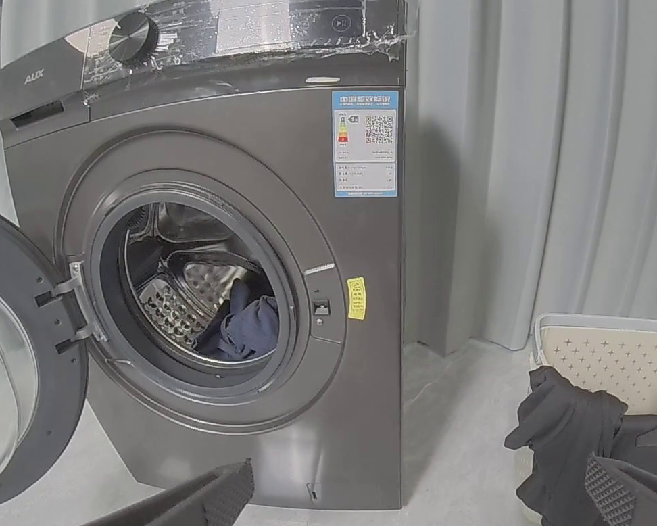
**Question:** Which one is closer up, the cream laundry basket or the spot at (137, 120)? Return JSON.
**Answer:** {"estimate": "spot at (137, 120)"}

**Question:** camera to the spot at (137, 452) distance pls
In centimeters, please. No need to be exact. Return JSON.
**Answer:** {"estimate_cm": 63}

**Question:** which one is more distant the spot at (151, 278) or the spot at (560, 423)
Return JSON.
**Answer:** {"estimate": "spot at (151, 278)"}

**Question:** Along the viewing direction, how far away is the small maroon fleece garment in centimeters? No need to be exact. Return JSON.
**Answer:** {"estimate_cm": null}

